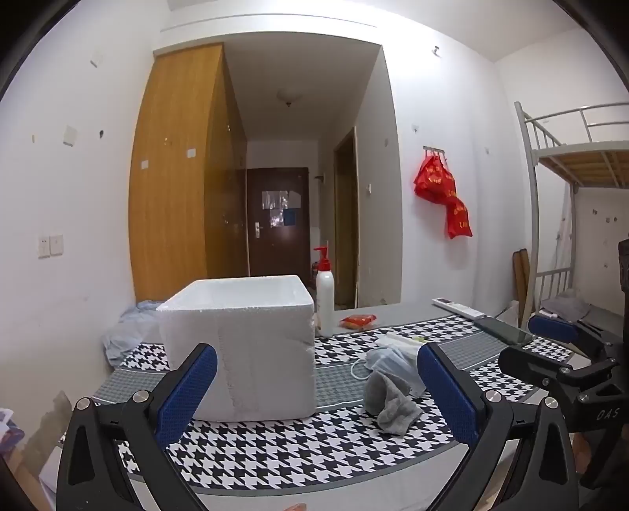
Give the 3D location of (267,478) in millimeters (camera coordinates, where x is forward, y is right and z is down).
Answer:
(180, -51, 212)

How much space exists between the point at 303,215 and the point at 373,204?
2232 millimetres

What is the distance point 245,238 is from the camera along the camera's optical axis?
3781 millimetres

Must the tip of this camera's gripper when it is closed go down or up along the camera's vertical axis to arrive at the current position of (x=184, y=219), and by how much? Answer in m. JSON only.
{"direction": "up", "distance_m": 0.380}

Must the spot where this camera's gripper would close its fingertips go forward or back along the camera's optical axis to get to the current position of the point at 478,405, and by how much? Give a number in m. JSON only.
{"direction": "back", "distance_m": 0.071}

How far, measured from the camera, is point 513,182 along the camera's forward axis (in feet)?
5.478

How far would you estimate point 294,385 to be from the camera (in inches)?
10.50

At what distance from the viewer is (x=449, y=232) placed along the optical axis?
60.92 inches

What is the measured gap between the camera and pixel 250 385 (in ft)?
0.838

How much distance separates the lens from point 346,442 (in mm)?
234

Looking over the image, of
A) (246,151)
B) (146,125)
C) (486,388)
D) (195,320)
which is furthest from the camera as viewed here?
(246,151)

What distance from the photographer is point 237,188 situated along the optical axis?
9.282ft

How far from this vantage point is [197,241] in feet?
4.596

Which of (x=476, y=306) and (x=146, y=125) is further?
(x=476, y=306)

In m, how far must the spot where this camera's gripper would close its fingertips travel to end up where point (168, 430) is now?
0.090

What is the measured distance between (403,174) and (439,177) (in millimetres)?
252

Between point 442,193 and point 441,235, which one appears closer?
point 442,193

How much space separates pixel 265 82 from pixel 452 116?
72.77 inches

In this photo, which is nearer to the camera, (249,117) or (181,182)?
(181,182)

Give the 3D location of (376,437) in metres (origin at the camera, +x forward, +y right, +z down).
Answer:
(0.238, 0.073, 0.198)

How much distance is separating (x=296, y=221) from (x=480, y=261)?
298.2cm

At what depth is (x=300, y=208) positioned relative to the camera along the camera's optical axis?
3981 mm

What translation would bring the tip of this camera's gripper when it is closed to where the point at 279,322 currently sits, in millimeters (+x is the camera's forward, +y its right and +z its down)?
(119, -39, 16)

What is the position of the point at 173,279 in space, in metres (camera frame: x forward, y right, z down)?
(1.410, -0.945, 0.041)

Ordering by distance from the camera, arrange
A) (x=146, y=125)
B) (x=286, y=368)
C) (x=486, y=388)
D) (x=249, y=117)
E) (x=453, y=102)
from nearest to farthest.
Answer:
(x=286, y=368) < (x=486, y=388) < (x=146, y=125) < (x=453, y=102) < (x=249, y=117)

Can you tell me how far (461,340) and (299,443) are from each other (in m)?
0.417

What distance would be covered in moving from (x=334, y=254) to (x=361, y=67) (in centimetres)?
229.8
